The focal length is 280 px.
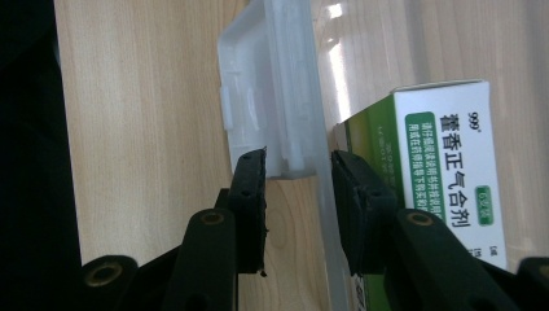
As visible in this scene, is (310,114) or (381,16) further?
(381,16)

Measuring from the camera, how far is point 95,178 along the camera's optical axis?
183mm

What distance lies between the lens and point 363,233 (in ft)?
0.240

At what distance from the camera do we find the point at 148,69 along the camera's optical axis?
7.19 inches

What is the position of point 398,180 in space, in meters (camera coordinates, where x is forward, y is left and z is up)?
(0.080, -0.035, -0.007)

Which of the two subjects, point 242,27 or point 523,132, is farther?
point 523,132

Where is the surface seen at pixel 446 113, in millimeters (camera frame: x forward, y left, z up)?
(83, -51, 12)

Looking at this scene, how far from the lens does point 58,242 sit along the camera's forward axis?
22.6cm

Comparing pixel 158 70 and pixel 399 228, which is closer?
pixel 399 228

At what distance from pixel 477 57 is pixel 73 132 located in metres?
0.265

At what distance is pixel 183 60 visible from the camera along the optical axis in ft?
0.598

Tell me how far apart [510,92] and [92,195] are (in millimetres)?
276

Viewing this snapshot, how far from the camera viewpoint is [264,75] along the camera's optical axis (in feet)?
0.396

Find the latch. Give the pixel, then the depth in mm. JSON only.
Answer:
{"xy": [227, 108], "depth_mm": 126}

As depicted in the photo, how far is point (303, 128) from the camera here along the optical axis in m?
0.084

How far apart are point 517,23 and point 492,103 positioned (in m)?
0.052

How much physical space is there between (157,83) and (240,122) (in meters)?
0.099

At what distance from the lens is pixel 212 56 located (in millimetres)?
182
